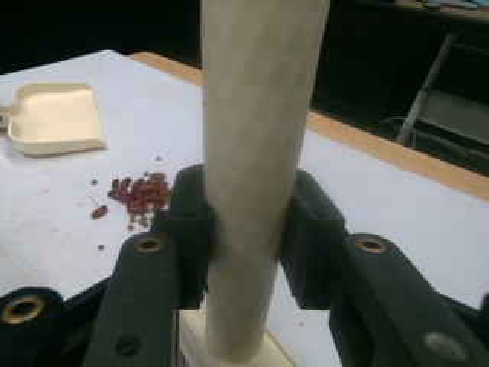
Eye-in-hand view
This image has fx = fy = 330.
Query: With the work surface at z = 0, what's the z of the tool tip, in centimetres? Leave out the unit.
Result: 14.8
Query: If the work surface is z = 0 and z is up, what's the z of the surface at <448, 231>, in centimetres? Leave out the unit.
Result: 0.0
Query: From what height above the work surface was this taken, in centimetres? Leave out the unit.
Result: 22.2
